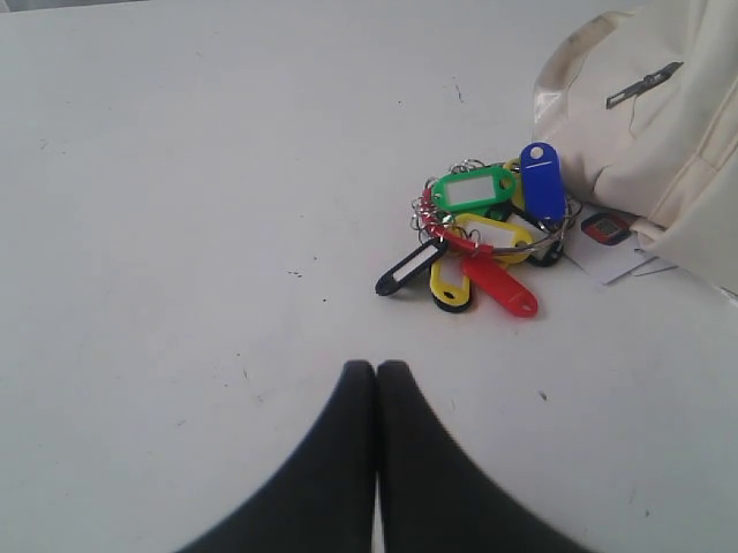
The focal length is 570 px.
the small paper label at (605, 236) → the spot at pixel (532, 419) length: 0.131 m
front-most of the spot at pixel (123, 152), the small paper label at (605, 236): the small paper label at (605, 236)
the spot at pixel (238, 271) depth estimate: 0.334 m
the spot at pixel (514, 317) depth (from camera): 0.298 m
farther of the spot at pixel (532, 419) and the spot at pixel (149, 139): the spot at pixel (149, 139)
